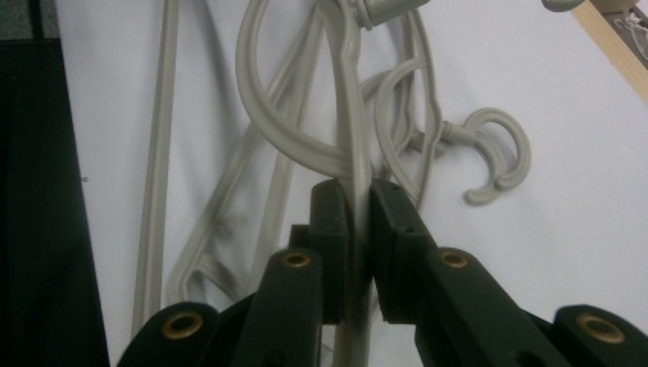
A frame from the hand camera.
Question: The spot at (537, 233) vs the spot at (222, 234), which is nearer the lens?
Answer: spot at (222, 234)

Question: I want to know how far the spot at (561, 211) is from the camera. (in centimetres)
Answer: 26.1

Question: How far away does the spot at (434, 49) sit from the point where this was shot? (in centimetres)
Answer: 30.1

